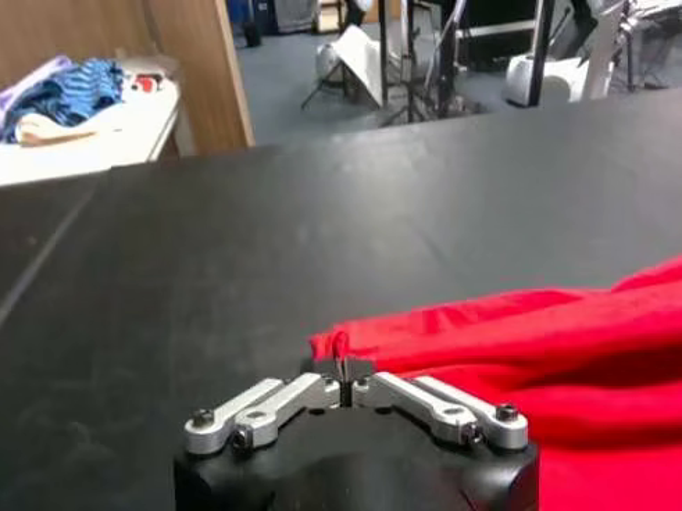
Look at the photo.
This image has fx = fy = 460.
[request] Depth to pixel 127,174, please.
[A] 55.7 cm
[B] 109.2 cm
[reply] [A] 55.7 cm
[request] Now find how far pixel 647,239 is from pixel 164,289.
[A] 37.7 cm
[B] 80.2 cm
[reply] [A] 37.7 cm
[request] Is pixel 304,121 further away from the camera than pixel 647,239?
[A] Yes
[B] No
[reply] [A] Yes
